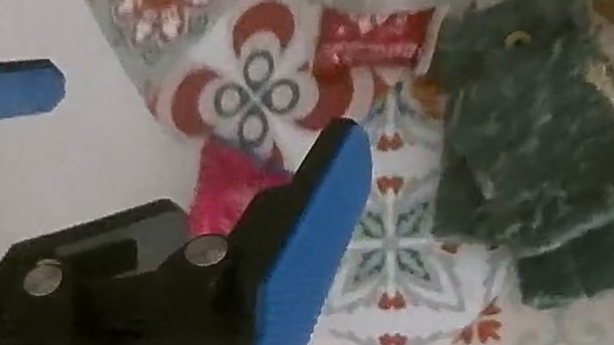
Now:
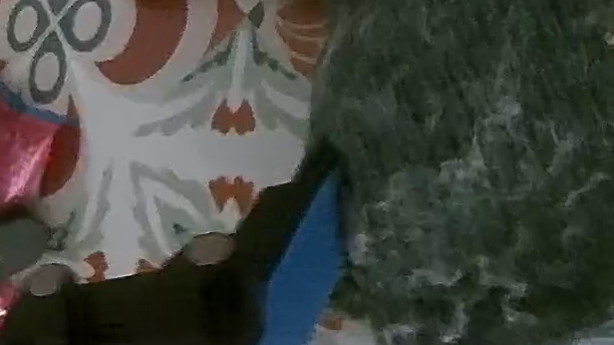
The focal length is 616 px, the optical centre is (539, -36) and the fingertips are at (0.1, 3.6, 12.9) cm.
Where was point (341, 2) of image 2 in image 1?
[456, 79]
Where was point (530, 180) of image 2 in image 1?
[560, 145]
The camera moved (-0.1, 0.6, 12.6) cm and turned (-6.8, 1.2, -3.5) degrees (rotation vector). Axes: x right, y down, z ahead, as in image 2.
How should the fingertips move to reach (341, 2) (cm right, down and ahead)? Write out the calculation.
Match in image 1: (456, 79)
Lens distortion: small
With the camera's turn undone = (456, 79) rotated by (6.8, -1.2, 3.5) degrees = (440, -1)
Disparity in x = 440 - 341 = 99 px
Pixels from centre = 440 - 539 = -99 px
Depth = (focal length * move right - pixels from centre * move ahead) / disparity = (616 * (-0.1) - (-99) * 12.6) / 99 = (-61.6 - (-1247.4)) / 99 = 1185.8 / 99 = 12.0 cm
Right of the camera: about -4.0 cm
Down from the camera: about 0.8 cm
From the fingertips = (right, down, depth) - fingertips = (-4.0, 0.8, 12.0) - (0.1, 3.6, 12.9) = (-4.1, -2.8, -0.9) cm
Would the fingertips close on that exact spot? no
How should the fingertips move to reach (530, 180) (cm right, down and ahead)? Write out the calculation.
Match in image 1: (560, 145)
Lens distortion: small
With the camera's turn undone = (560, 145) rotated by (6.8, -1.2, 3.5) degrees = (538, 68)
Disparity in y = 68 - 180 = -112 px
Pixels from centre = 68 - (-36) = 104 px
Depth = (focal length * move down - pixels from centre * move ahead) / disparity = (616 * 0.6 - 104 * 12.6) / (-112) = (369.6 - 1310.4) / (-112) = -940.8 / (-112) = 8.4 cm
Right of the camera: about -0.1 cm
Down from the camera: about 3.1 cm
From the fingertips = (right, down, depth) - fingertips = (-0.1, 3.1, 8.4) - (0.1, 3.6, 12.9) = (-0.2, -0.5, -4.5) cm
Would the fingertips close on that exact spot? maybe
